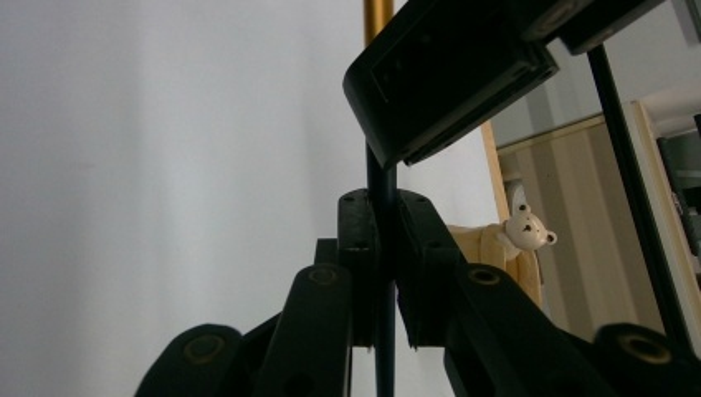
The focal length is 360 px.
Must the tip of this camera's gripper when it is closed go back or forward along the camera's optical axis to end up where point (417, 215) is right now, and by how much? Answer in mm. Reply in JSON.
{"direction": "back", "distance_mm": 25}

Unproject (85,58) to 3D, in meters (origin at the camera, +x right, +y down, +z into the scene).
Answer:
(-0.122, -0.064, 0.165)

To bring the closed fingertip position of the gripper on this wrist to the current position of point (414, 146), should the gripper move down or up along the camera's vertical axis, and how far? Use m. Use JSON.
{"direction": "up", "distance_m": 0.018}

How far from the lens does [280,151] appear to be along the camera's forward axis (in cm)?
23.3

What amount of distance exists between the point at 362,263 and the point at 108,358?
0.434ft

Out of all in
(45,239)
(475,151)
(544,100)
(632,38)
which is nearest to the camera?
(45,239)

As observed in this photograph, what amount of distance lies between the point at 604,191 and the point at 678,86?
0.370 meters

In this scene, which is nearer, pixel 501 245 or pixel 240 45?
pixel 240 45

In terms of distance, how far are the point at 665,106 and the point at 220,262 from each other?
1.597m

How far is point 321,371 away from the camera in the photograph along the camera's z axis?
4.9 cm

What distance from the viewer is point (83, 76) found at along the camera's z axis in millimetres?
163

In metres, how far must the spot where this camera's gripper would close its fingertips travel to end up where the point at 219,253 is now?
0.110

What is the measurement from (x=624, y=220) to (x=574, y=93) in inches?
18.75

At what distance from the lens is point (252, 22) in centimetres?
24.2

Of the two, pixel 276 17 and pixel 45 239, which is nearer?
pixel 45 239

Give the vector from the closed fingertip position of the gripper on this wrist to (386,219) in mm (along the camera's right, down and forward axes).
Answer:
(1, -1, -18)

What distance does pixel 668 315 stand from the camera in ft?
2.861

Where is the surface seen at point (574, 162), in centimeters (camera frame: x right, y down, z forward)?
(82.6, -12.9, 131.3)

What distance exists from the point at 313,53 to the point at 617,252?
136.4 centimetres

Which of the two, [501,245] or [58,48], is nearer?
[58,48]

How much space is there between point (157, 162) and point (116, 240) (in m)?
0.042

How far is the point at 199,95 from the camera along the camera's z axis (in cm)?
20.1

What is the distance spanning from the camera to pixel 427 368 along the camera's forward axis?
28.6cm

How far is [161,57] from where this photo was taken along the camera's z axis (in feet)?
0.627

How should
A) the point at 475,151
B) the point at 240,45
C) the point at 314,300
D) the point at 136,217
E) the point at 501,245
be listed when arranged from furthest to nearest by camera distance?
1. the point at 475,151
2. the point at 501,245
3. the point at 240,45
4. the point at 136,217
5. the point at 314,300

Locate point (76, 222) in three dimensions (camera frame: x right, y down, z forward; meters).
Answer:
(-0.113, 0.010, 0.148)

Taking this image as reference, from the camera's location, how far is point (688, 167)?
1563 mm
